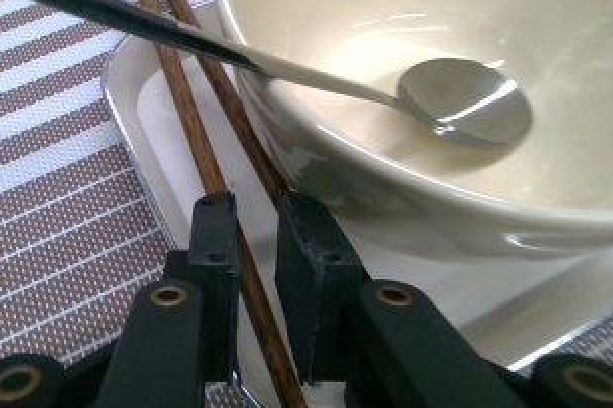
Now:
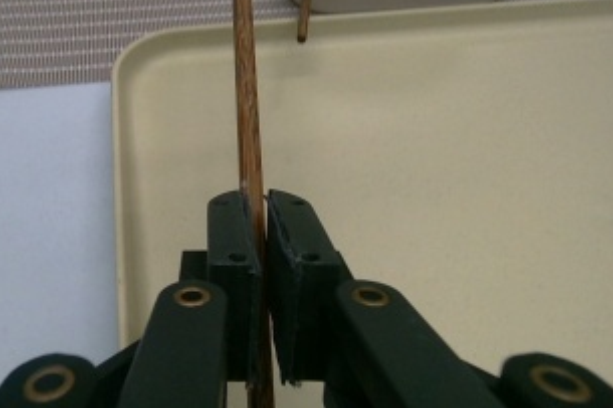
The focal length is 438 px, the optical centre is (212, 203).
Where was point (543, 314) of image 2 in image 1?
out of view
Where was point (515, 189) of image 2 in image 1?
out of view
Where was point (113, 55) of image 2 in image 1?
out of view
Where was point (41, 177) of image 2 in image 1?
out of view
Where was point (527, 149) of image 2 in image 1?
out of view
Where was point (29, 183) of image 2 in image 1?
out of view
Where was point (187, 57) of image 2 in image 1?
out of view
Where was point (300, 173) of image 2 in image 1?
out of view
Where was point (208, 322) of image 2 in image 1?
on the gripper
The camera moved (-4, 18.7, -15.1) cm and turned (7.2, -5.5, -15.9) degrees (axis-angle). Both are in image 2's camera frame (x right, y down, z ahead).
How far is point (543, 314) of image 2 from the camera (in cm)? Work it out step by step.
Same point in image 1: out of view, so can't triangulate
Estimated depth: about 14.7 cm
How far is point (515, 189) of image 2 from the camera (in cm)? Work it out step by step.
Same point in image 1: out of view, so can't triangulate
Estimated depth: about 17.8 cm
